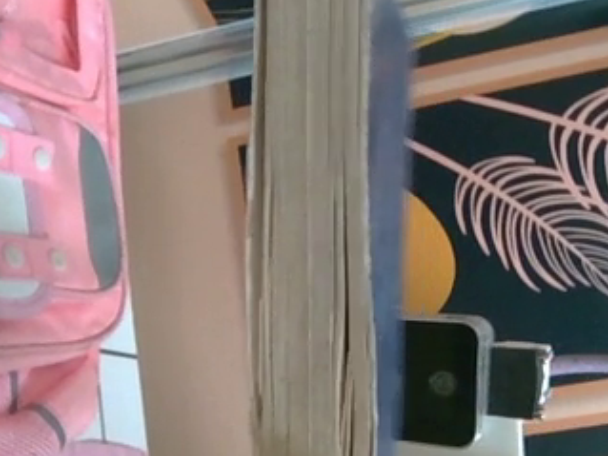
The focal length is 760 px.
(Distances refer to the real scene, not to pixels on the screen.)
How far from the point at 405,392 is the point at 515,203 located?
0.569 meters

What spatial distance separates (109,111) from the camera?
53.8 centimetres

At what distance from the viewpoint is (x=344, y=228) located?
72mm

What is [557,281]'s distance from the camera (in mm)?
752

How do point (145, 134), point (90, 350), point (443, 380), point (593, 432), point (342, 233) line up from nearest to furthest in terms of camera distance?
point (342, 233)
point (443, 380)
point (90, 350)
point (593, 432)
point (145, 134)

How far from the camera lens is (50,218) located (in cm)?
41.9

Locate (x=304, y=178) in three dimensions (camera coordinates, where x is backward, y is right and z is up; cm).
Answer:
(-7.3, 0.0, 0.5)

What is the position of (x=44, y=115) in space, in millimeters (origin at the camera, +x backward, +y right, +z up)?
(-437, -147, 63)

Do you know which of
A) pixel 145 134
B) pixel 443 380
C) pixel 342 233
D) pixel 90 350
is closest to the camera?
pixel 342 233

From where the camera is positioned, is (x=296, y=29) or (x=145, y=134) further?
(x=145, y=134)

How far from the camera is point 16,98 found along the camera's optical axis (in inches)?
16.42

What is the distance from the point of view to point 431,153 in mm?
808

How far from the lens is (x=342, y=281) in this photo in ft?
0.235

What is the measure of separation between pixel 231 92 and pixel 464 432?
669 millimetres

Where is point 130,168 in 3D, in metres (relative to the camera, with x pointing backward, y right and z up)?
(-0.851, -0.193, 0.064)

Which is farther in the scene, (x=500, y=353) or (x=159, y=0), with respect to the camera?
(x=159, y=0)

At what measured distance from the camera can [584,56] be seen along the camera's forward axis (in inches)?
31.54

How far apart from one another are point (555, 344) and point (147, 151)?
1.578 ft

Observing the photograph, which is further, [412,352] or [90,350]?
[90,350]

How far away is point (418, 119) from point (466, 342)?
1.974 ft

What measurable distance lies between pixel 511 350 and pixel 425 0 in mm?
649

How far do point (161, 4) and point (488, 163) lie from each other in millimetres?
366

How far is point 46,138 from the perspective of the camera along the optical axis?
17.09 inches
